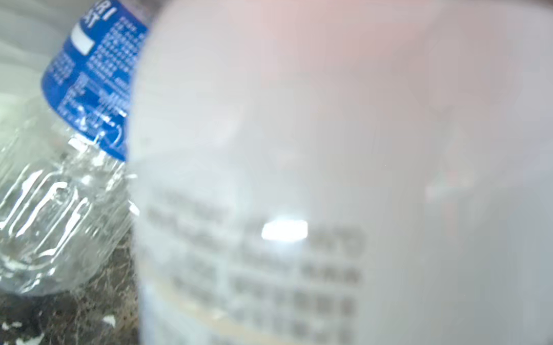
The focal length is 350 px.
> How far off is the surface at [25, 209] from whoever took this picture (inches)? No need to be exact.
Looks like 6 inches.
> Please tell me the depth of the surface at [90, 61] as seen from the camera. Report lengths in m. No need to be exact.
It's 0.14 metres away.
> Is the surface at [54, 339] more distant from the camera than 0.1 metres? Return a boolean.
true
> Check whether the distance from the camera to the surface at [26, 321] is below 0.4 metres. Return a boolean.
true
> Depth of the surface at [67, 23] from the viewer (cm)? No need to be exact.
Somewhere near 17 centimetres.
